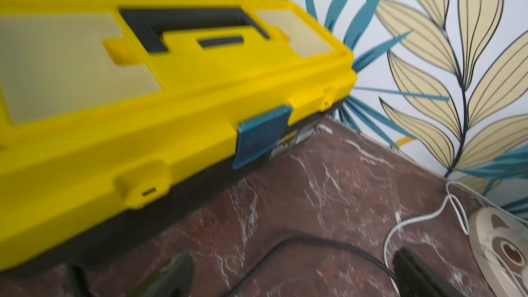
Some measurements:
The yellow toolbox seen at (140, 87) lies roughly 5.4in from the fingertips.
